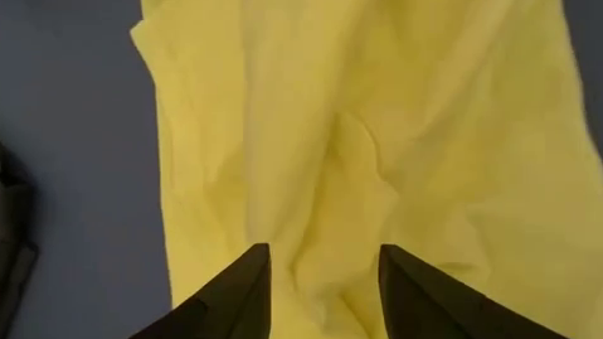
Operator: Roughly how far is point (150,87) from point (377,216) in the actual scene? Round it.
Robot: 16 centimeters
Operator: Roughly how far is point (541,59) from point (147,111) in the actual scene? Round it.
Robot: 20 centimeters
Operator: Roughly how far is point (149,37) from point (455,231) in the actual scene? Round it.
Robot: 18 centimeters
